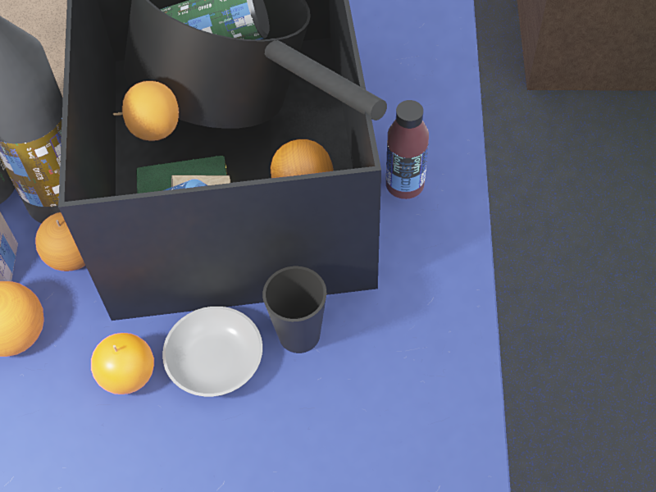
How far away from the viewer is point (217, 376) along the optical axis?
100.7 cm

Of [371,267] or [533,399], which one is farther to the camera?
[533,399]

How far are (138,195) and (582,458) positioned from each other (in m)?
1.290

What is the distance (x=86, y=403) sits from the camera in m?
1.000

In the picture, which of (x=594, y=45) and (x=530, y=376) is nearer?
(x=530, y=376)

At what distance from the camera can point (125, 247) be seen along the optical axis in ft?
3.067

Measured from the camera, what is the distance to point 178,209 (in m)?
0.893

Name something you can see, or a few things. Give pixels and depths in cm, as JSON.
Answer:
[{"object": "bottle", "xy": [407, 151], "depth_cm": 105.5}, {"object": "bowl", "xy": [212, 351], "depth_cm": 102.4}]

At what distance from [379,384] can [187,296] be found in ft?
0.751

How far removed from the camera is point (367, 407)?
0.987 meters

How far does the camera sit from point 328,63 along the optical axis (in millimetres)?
1250

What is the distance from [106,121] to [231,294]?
0.914 feet

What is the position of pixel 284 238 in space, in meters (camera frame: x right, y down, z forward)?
(-0.044, -0.008, 0.956)

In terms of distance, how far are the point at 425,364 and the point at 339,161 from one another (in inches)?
11.36

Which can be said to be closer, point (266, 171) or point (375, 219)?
point (375, 219)

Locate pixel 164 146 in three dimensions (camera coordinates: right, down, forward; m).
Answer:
(-0.205, -0.125, 1.182)

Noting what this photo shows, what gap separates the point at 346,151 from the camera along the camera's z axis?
3.837 feet

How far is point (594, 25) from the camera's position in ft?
7.196
